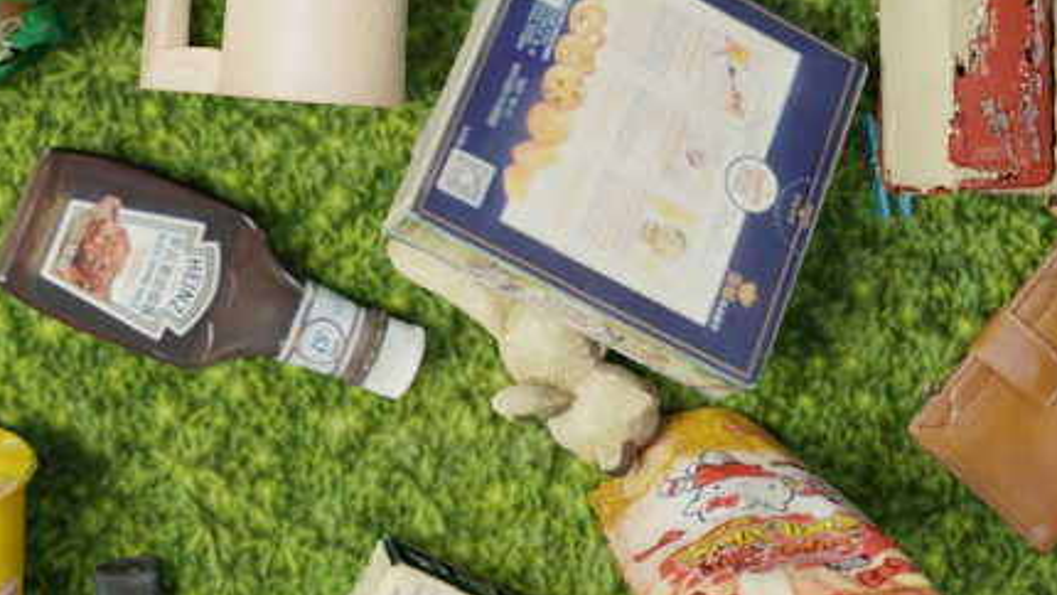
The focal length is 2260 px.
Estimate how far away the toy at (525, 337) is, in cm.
106.7
